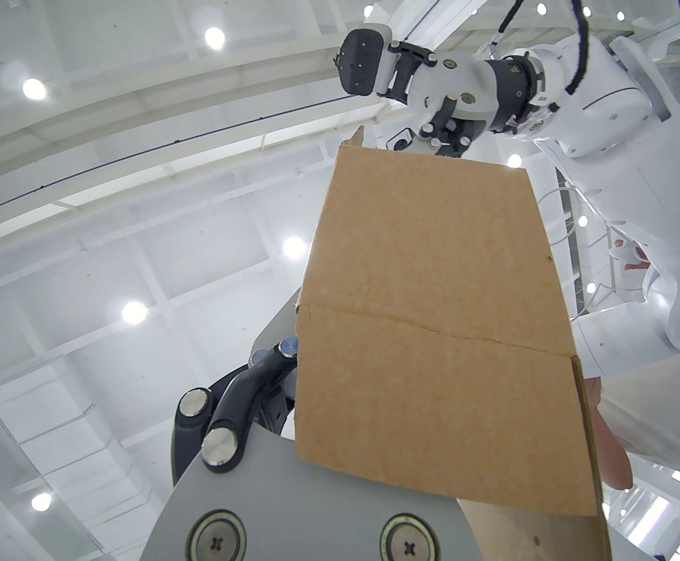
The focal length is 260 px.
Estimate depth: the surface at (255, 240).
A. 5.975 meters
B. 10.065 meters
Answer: A
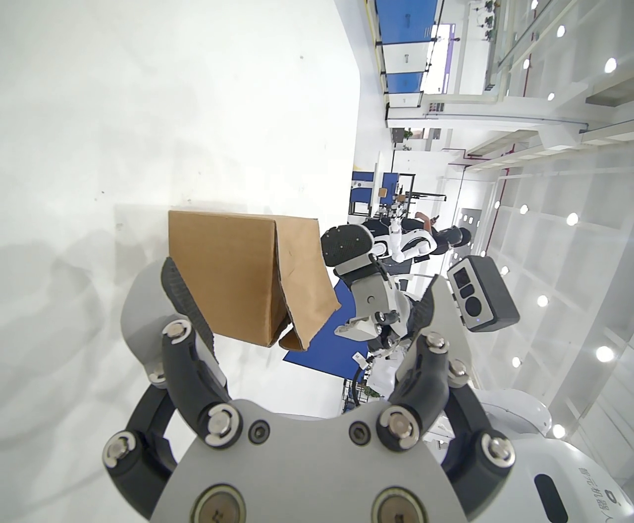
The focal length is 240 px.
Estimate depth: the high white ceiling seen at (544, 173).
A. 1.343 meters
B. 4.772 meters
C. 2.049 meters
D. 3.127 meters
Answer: B
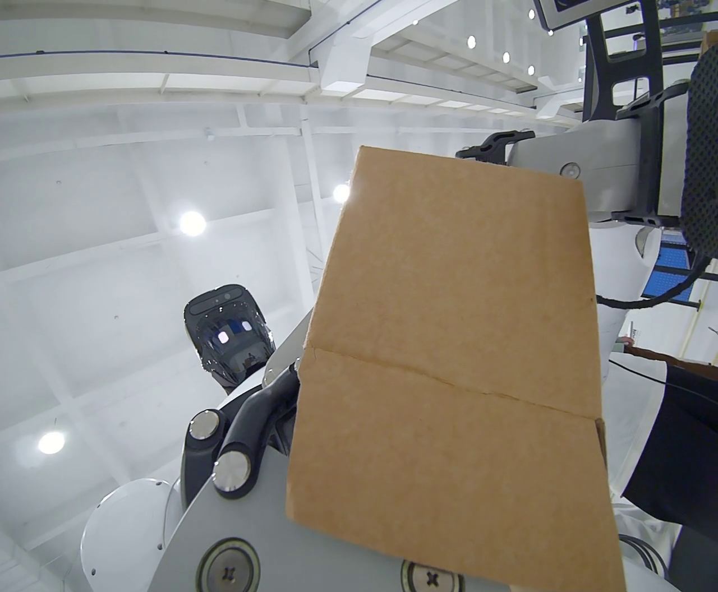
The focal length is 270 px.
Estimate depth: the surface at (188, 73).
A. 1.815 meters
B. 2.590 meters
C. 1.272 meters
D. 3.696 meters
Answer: D
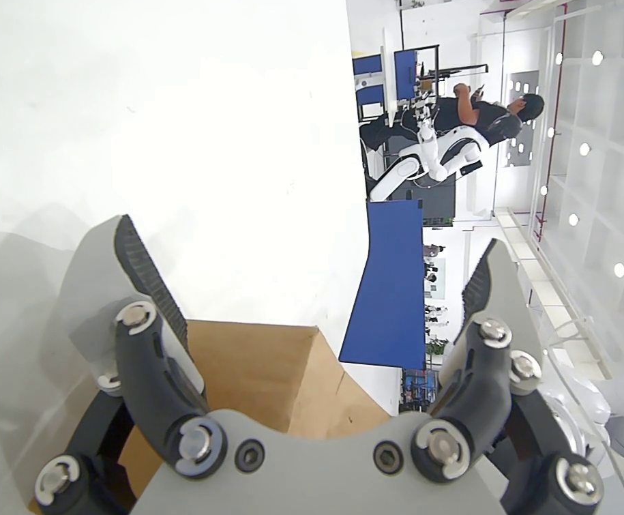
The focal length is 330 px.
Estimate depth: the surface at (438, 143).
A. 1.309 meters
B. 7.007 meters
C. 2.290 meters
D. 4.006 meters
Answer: C
